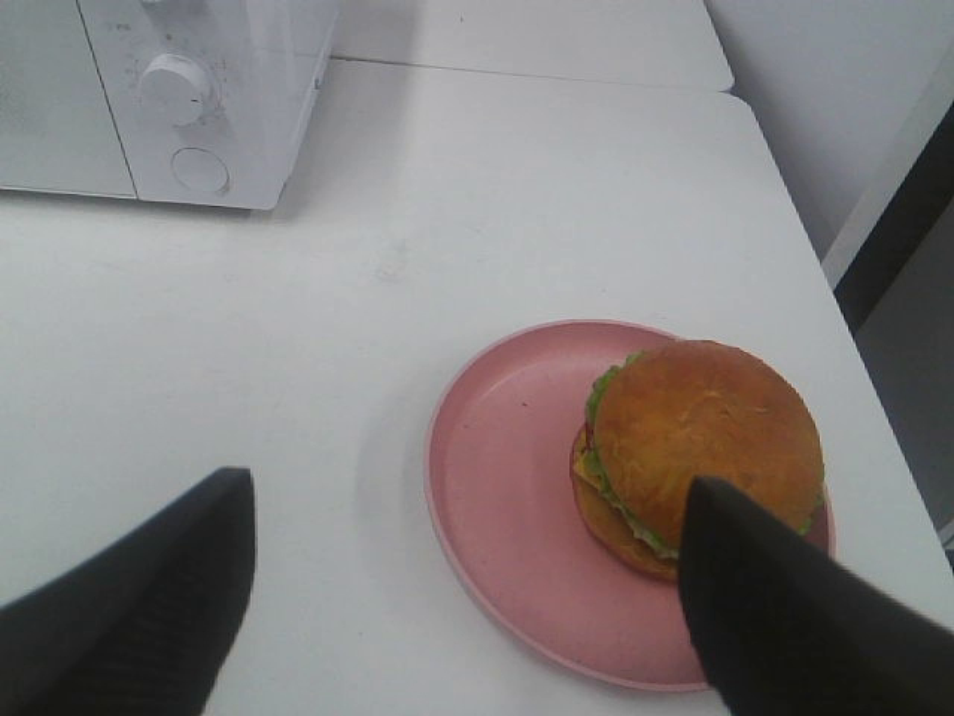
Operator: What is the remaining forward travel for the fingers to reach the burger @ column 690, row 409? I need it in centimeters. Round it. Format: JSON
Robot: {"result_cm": 18}
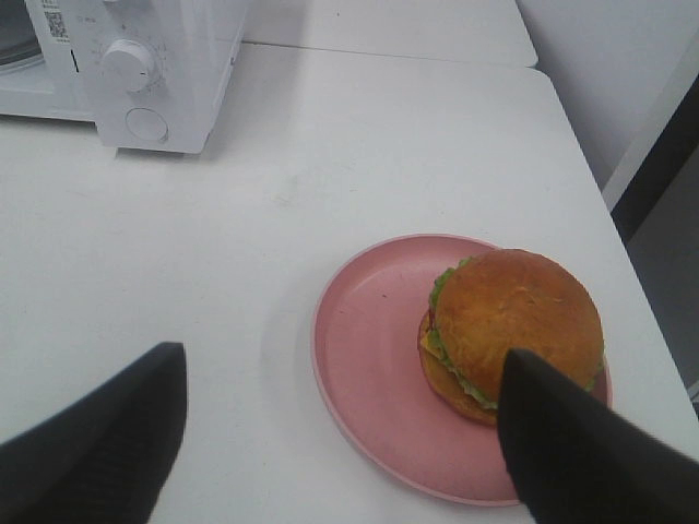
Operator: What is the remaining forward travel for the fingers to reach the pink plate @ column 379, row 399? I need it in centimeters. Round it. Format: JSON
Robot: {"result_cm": 20}
